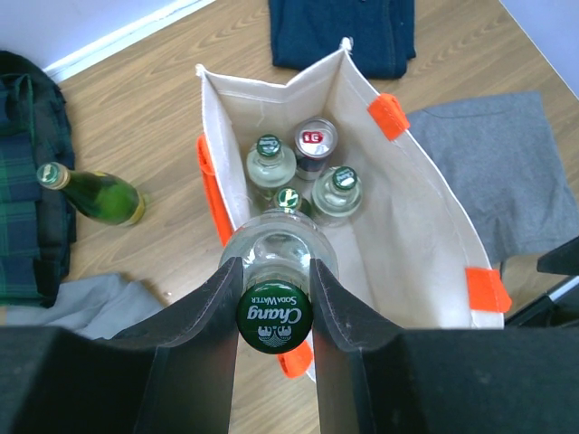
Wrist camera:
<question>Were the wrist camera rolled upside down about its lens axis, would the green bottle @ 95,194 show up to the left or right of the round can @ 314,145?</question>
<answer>right</answer>
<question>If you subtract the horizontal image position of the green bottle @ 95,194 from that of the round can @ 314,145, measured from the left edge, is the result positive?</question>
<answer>yes</answer>
